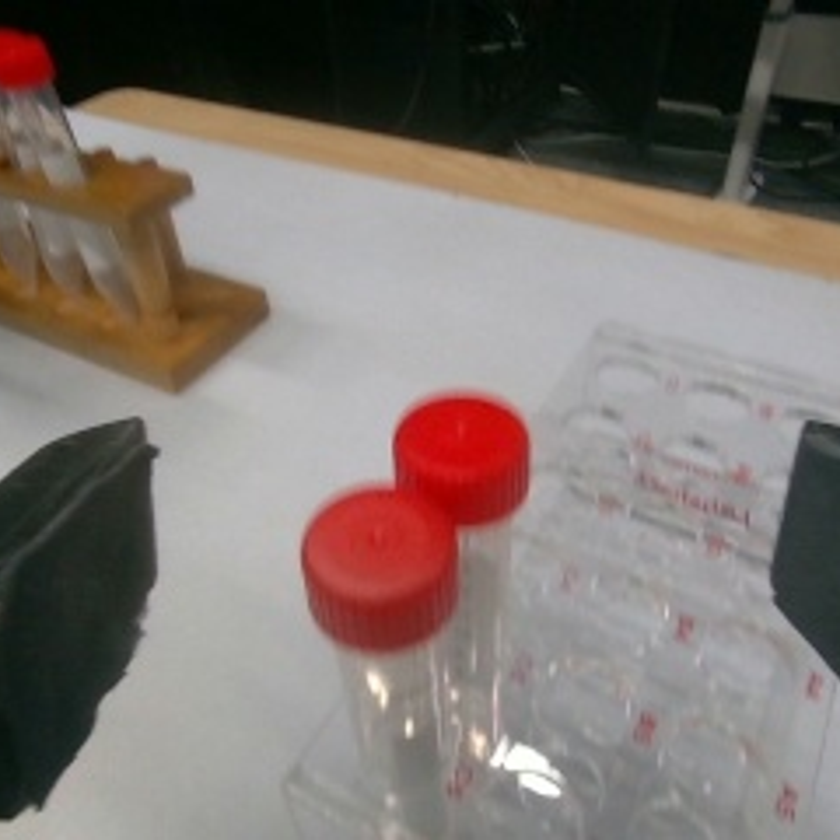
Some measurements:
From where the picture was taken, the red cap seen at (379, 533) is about one hundred one millimetres away.
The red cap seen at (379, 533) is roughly twenty millimetres across.
